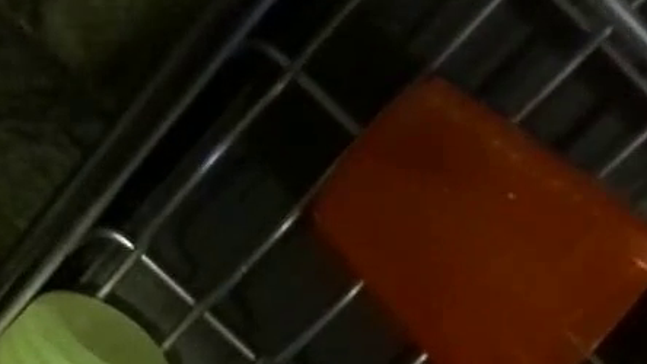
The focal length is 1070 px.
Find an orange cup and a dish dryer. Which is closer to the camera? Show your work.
Orange cup: at (493, 248), depth ≈ 29.3 cm
Dish dryer: at (263, 307), depth ≈ 39.9 cm
Depths: 29.3 < 39.9
Closer: orange cup
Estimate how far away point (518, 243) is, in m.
0.291
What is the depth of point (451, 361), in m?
0.309
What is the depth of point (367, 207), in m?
0.305
